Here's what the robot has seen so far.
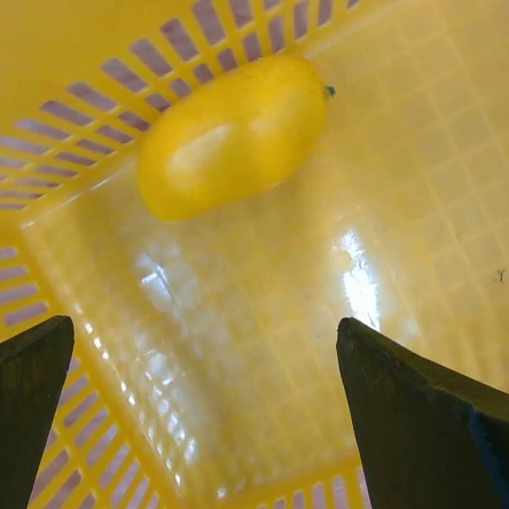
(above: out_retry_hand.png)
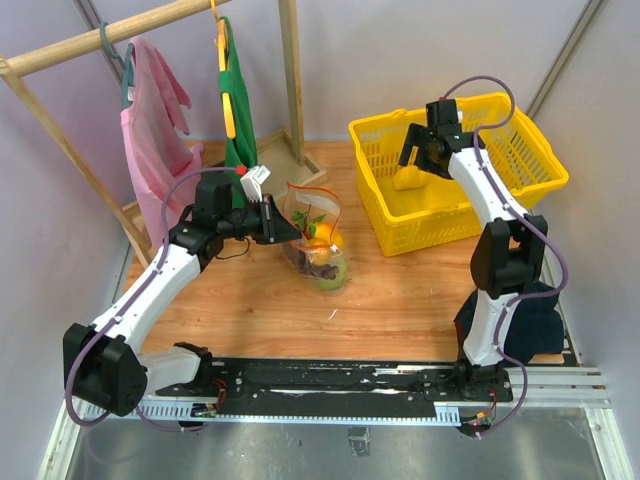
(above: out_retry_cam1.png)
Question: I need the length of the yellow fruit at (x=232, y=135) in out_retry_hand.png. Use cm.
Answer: 11.9 centimeters

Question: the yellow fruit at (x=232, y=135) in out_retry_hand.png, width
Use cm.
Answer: 6.5 centimeters

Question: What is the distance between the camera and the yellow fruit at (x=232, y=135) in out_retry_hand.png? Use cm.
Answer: 23.1 centimeters

